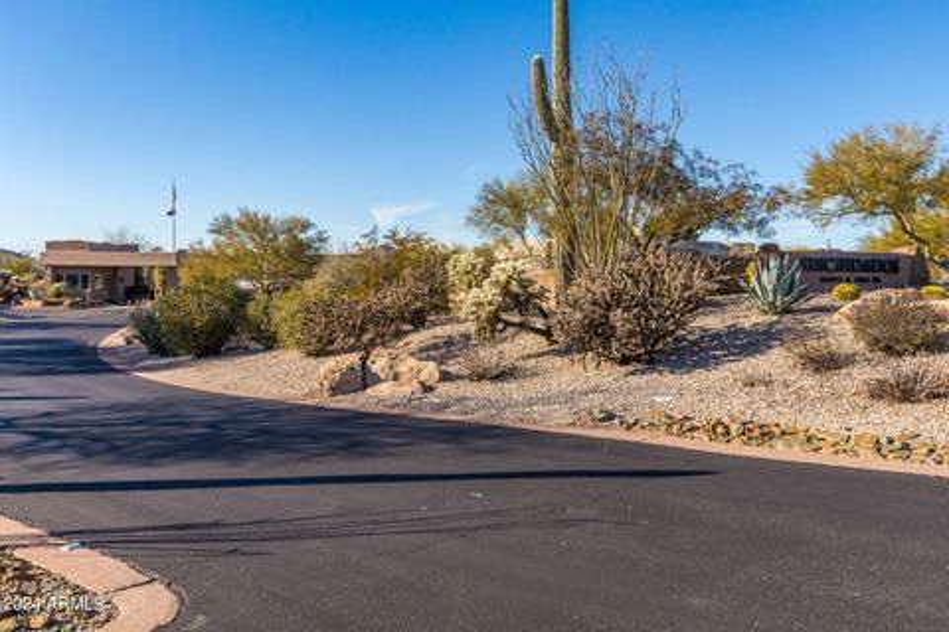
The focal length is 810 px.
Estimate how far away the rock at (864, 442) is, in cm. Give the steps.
Edges: (851, 441), (879, 442)
Real size ≈ 28.6 cm
Size in pixels = sqrt((879 - 851)^2 + (442 - 441)^2) = 28 px
Distance = focal length * real size / size in pixels = 810 * 28.6 / 28 = 827.4 cm
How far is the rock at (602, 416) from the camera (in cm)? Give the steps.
Edges: (591, 415), (618, 415)
Real size ≈ 34.9 cm
Size in pixels = 618 - 591 = 27 px
Distance = focal length * real size / size in pixels = 810 * 34.9 / 27 = 1047.0 cm
